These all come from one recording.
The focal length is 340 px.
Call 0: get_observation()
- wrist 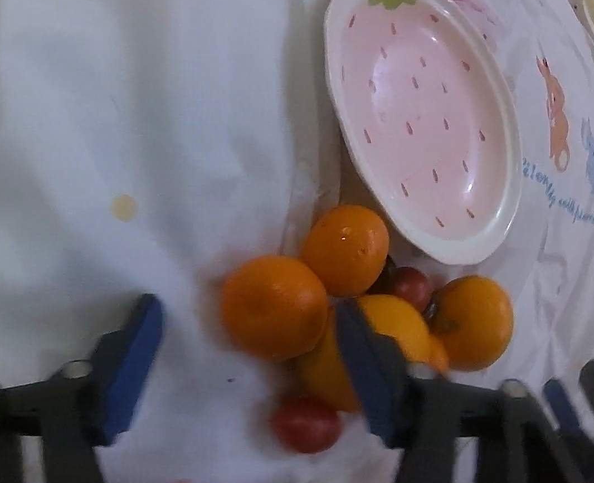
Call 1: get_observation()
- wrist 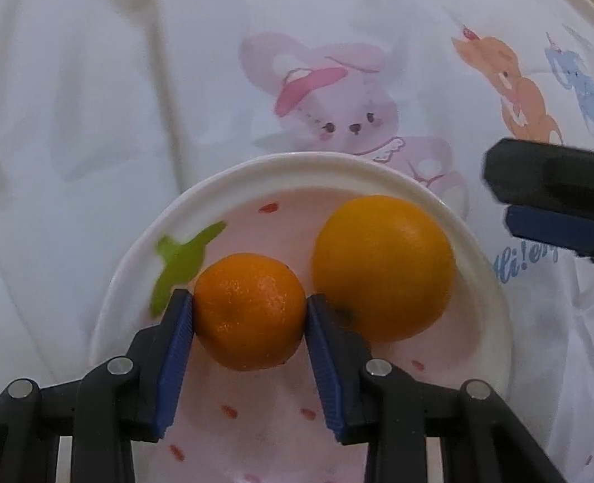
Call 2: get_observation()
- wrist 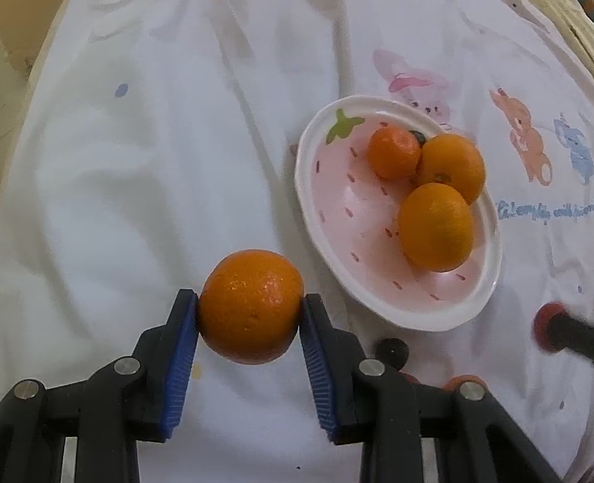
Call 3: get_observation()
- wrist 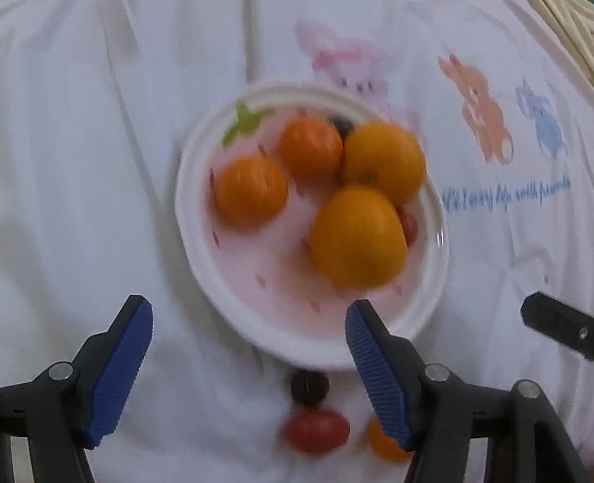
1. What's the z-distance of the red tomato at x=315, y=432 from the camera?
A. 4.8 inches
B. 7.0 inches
B.
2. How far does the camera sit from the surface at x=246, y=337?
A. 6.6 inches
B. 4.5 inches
A.
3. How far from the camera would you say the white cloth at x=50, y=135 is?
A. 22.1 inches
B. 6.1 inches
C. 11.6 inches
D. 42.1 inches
B.
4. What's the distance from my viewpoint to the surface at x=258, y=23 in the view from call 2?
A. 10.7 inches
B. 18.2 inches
A.
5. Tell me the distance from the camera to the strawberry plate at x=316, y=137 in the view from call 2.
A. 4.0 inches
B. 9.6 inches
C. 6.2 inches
B.
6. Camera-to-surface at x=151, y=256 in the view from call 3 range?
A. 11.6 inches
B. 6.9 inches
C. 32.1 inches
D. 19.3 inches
B.
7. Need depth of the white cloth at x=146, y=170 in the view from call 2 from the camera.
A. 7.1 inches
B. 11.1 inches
A.
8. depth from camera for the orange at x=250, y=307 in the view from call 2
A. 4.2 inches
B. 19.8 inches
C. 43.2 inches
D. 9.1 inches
A.
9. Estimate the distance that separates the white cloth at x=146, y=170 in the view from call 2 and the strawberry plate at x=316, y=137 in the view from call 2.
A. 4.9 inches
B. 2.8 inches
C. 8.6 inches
A.
